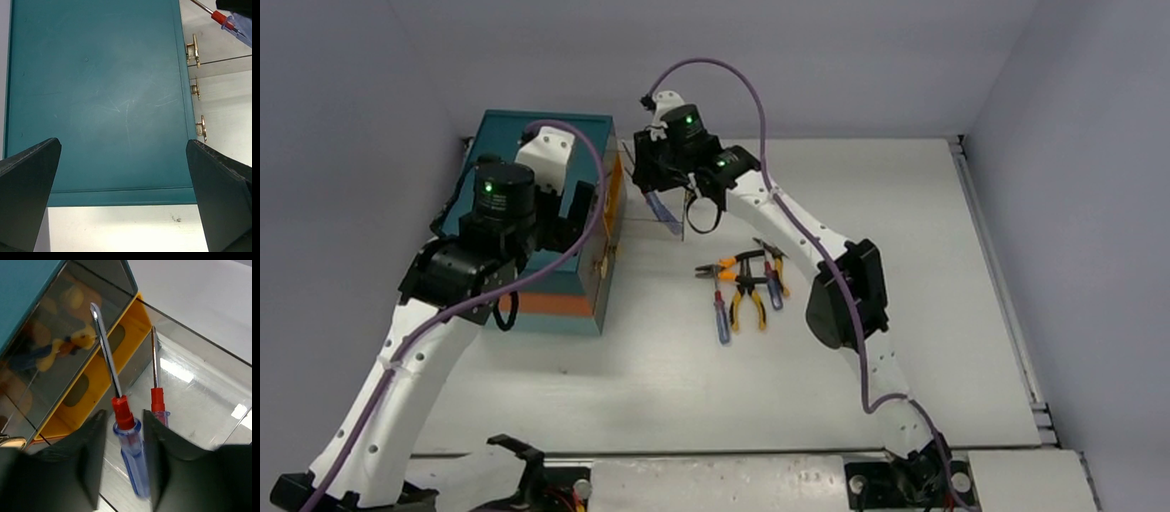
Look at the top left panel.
Along the gripper's forward direction, how far do the fingertips have left to the teal chest @ (93, 91)? 103 millimetres
Looking at the image, how far left or right of the fingertips is the teal chest @ (93, 91)? 38 millimetres to the left
